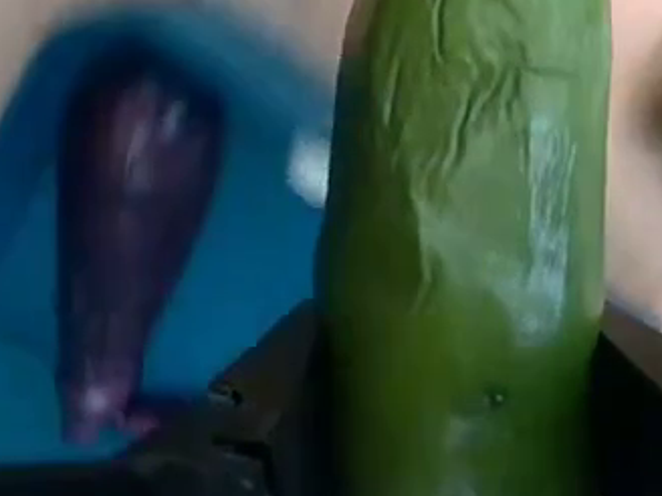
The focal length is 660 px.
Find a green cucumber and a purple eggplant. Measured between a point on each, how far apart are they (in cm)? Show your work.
Green cucumber: pixel (469, 166), depth ≈ 8.1 cm
Purple eggplant: pixel (134, 226), depth ≈ 18.9 cm
Gap across the image ≈ 8.3 cm
Depth gap = 18.9 − 8.1 = 10.8 cm
Distance = √(gap across the image² + depth gap²) = √(8.3² + 10.8²) = 13.6 cm
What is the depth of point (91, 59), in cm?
20.7
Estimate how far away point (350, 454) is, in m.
0.086
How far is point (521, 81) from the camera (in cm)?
8.1
